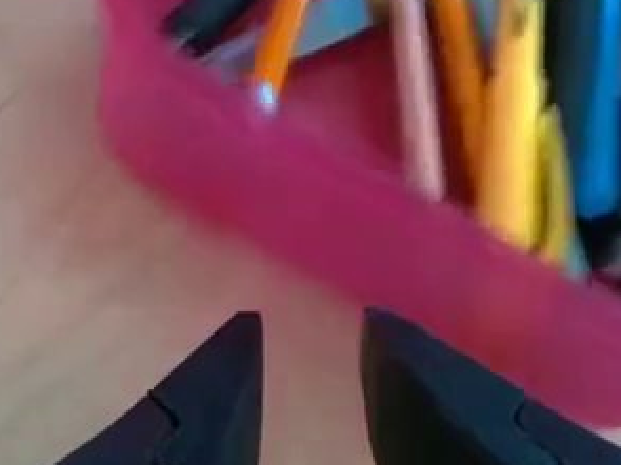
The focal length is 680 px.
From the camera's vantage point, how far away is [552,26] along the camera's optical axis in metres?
0.182

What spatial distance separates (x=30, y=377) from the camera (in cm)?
10.7

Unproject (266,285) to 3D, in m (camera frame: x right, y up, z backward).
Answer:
(-0.009, -0.010, -0.135)

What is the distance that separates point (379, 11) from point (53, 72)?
85 mm

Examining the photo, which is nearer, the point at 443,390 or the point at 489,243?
the point at 443,390

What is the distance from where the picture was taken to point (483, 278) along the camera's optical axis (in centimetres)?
12.3

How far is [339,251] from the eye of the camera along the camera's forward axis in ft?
0.429

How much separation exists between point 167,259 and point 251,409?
0.172 feet

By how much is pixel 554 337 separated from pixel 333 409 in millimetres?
41

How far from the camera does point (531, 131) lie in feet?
0.505

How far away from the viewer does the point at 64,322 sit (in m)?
0.114

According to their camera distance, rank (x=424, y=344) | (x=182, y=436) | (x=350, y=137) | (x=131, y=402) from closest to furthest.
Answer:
(x=182, y=436)
(x=424, y=344)
(x=131, y=402)
(x=350, y=137)

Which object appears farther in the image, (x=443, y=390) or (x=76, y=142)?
(x=76, y=142)

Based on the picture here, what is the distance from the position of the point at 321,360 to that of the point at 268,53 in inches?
2.56

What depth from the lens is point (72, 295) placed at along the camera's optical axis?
0.386 ft

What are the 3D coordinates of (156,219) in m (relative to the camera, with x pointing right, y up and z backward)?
(-0.031, 0.003, -0.133)

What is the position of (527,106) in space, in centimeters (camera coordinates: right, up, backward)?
(4.7, 2.8, -15.6)

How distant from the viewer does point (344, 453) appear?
124mm

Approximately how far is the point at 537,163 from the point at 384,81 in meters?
0.047

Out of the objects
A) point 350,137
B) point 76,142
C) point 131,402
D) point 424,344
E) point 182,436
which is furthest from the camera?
point 350,137

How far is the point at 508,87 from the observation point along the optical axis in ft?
0.516

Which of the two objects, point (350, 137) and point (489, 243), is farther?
point (350, 137)

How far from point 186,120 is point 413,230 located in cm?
4.4
